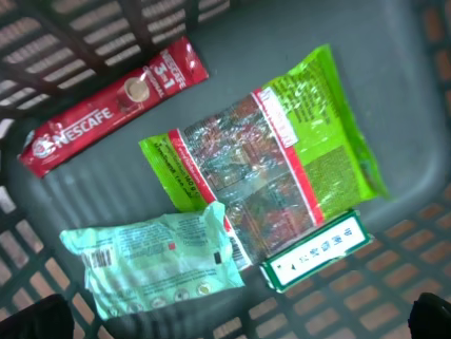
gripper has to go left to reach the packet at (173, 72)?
Yes

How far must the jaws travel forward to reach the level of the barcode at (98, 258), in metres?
0.141

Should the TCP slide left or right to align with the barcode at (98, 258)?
left

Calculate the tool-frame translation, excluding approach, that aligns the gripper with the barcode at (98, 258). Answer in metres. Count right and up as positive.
[-0.110, -0.089]

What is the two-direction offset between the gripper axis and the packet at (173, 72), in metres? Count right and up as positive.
[-0.053, 0.039]

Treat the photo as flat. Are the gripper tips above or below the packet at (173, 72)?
Below

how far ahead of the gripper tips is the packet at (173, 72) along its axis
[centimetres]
20.5

